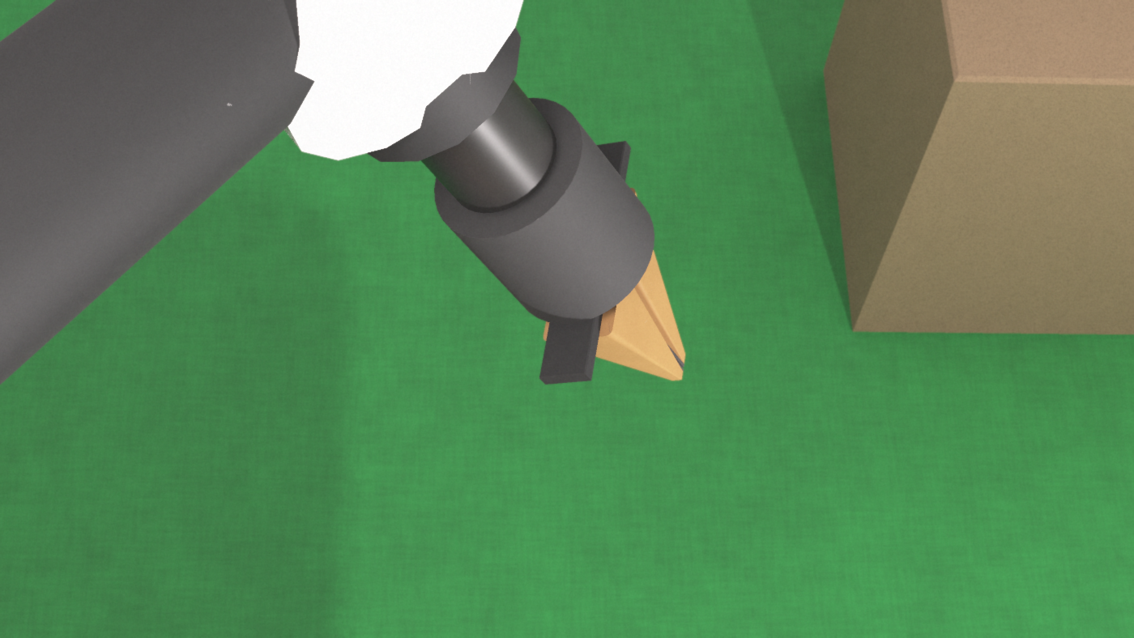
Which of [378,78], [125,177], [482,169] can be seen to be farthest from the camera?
[482,169]

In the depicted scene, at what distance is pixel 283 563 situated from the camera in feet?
6.450

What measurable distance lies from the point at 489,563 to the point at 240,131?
4.868ft

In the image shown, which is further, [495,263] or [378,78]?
[495,263]

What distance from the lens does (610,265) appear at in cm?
69.8

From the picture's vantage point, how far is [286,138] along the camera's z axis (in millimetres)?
2226

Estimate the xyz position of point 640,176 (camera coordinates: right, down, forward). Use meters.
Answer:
(0.086, -0.167, 2.232)

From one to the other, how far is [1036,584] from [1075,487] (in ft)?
0.415

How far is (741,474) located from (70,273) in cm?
160.7

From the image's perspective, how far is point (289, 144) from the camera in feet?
7.288

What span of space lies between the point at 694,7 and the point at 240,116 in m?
1.881

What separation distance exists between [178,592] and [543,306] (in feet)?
4.341

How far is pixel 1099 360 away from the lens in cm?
215.0

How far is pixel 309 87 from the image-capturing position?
0.552 metres

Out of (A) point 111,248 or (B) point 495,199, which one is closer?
(A) point 111,248

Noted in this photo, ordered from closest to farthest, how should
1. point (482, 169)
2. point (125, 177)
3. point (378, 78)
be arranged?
1. point (125, 177)
2. point (378, 78)
3. point (482, 169)

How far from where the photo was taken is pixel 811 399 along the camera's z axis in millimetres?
2101

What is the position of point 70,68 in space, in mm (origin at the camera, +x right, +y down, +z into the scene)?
(-129, -65, 494)

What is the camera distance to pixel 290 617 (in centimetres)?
193.8

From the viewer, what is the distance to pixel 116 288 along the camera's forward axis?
2.112 metres

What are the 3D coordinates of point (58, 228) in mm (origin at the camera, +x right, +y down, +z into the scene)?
(-128, -23, 479)

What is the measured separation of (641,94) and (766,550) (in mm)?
599
